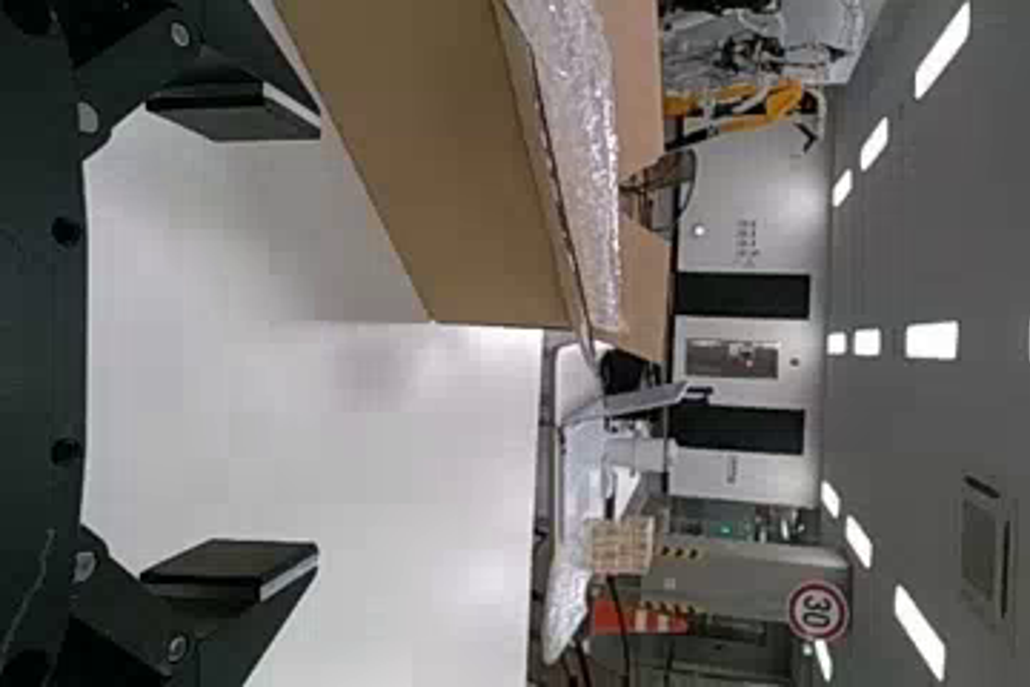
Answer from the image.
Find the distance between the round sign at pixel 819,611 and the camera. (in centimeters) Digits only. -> 472.9
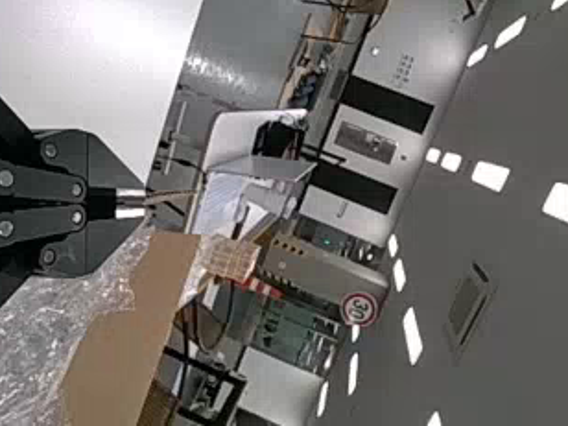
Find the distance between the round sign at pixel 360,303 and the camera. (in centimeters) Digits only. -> 501.7
